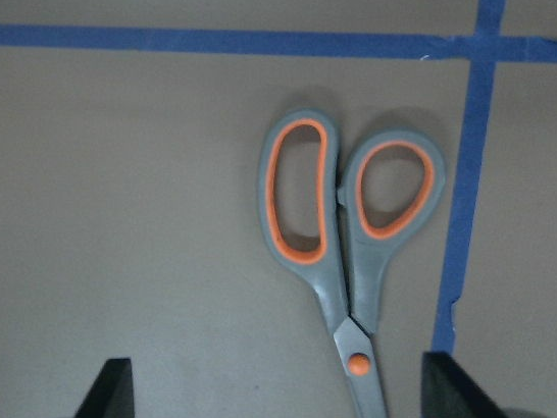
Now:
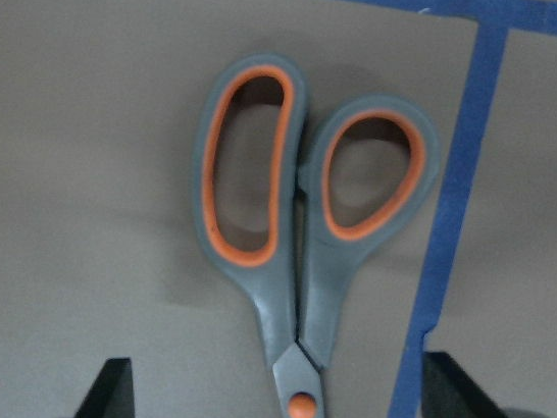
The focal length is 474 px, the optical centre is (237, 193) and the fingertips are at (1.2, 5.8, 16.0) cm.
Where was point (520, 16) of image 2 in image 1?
[504, 51]
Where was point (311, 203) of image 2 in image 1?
[350, 214]
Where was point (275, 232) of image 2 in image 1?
[325, 238]
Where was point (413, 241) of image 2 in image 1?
[434, 233]
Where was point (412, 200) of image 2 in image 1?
[427, 206]
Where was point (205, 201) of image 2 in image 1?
[270, 219]
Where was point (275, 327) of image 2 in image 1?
[332, 306]
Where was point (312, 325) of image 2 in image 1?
[360, 303]
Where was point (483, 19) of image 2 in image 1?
[473, 58]
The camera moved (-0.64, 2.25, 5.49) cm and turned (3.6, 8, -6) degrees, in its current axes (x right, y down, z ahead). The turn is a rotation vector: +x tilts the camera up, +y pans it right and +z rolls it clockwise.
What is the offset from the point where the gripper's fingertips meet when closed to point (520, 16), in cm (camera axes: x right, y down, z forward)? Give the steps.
Same point in image 1: (504, 51)
Lens distortion: small
With the camera's turn undone = (504, 51) rotated by (-3.6, -8, 6) degrees = (430, 114)
Shift in y = 114 − 16 = 98 px
Pixels from centre = 114 − 193 = -79 px
Depth = (focal length × move down − pixels from centre × move ahead) / shift = (474 × 2.25 − (-79) × 5.49) / 98 = (1066.5 − (-433.71)) / 98 = 1500.21 / 98 = 15.3 cm
Right of the camera = (x − centre x) × depth / focal length = (520 − 237) × 15.3 / 474 = 9.1 cm
Down from the camera = (y − centre y) × depth / focal length = (16 − 193) × 15.3 / 474 = -5.7 cm
Offset = (right, down, depth) − fingertips = (9.1, -5.7, 15.3) − (1.2, 5.8, 16.0) = (7.9, -11.5, -0.7) cm
If I closed now, would that point be between the fingertips? no
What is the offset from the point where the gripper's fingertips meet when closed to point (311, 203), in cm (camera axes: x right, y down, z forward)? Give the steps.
Same point in image 1: (350, 214)
Lens distortion: small
With the camera's turn undone = (350, 214) rotated by (-3.6, -8, 6) degrees = (278, 251)
Shift in y = 251 − 203 = 48 px
Pixels from centre = 251 − 193 = 58 px
Depth = (focal length × move down − pixels from centre × move ahead) / shift = (474 × 2.25 − 58 × 5.49) / 48 = (1066.5 − 318.42) / 48 = 748.08 / 48 = 15.6 cm
Right of the camera = (x − centre x) × depth / focal length = (311 − 237) × 15.6 / 474 = 2.4 cm
Down from the camera = (y − centre y) × depth / focal length = (203 − 193) × 15.6 / 474 = 0.3 cm
Offset = (right, down, depth) − fingertips = (2.4, 0.3, 15.6) − (1.2, 5.8, 16.0) = (1.2, -5.5, -0.4) cm
If I closed now, would that point be between the fingertips? no
